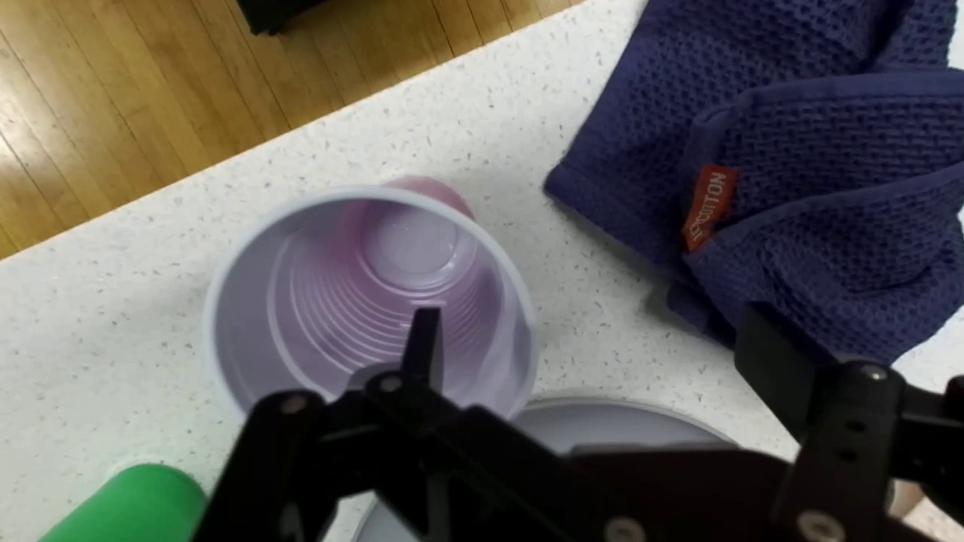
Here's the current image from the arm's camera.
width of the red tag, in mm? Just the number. 15
